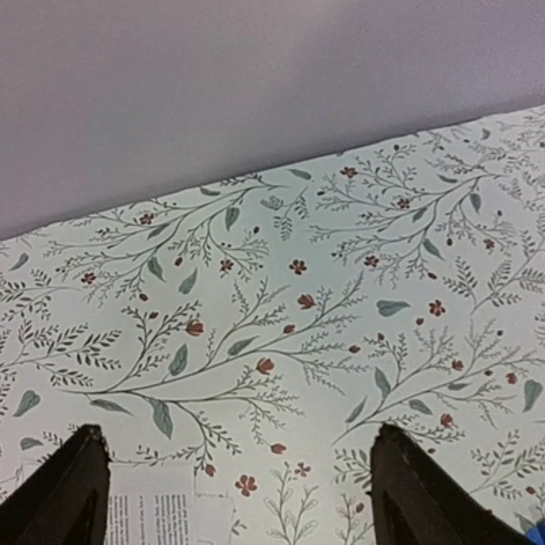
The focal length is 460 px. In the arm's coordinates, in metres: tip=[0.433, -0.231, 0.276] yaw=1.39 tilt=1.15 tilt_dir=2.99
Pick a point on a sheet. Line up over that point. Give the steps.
Sheet: pixel (461, 284)
Where the gripper would land: (257, 518)
Offset right in the picture: about 0.207 m
Offset up in the picture: about 0.203 m
Picture right, in the arm's axes = (cos(yaw), sin(yaw)) = (cos(1.39), sin(1.39)) = (0.180, 0.984)
Picture up, in the arm's axes = (-sin(yaw), cos(yaw)) = (-0.984, 0.180)
Move = offset right * picture right + offset up * picture up = 0.207 * (0.180, 0.984) + 0.203 * (-0.984, 0.180) = (-0.162, 0.240) m
New position = tip + move = (0.433, -0.231) + (-0.162, 0.240) = (0.271, 0.009) m
Distance to move = sqrt((-0.162)^2 + 0.240^2) = 0.290 m
Lined up to begin with (within 0.02 m)? 0.290 >= 0.02, so no
